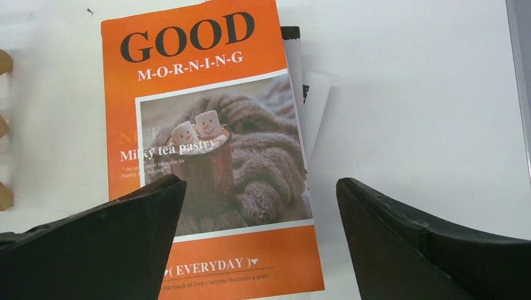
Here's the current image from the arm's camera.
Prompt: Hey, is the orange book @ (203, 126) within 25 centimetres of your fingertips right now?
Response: Yes

